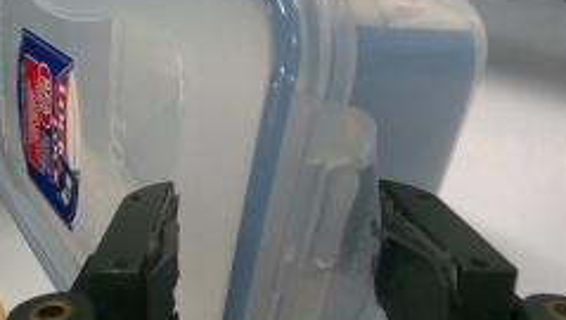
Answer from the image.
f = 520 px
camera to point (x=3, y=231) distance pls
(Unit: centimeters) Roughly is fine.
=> Its depth is about 28 cm.
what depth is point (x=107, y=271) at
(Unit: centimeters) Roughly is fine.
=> I'd estimate 6 cm.
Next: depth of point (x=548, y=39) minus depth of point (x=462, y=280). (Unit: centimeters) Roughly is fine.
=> It's 14 cm farther away.
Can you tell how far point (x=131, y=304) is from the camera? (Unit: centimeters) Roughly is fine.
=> Point (x=131, y=304) sits about 7 cm away.
